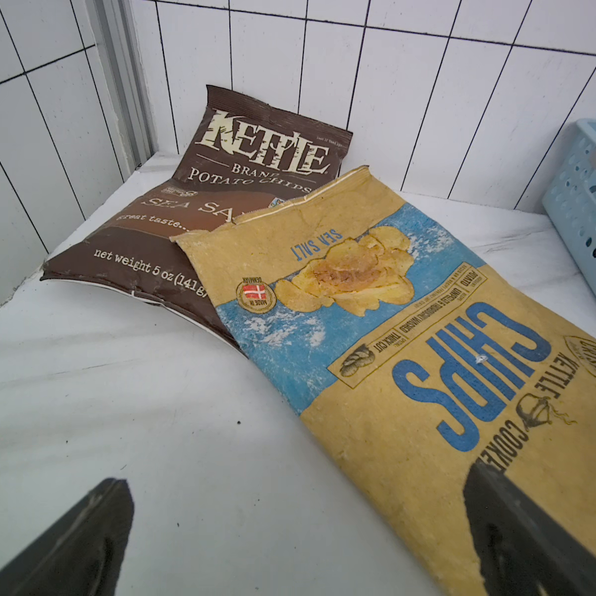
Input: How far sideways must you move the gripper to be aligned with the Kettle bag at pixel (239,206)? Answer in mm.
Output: left by 32
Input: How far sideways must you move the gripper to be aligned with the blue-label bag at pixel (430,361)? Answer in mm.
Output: right by 89
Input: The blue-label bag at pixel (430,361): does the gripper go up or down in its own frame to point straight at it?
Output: down
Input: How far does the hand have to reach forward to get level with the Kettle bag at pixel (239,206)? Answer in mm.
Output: 223
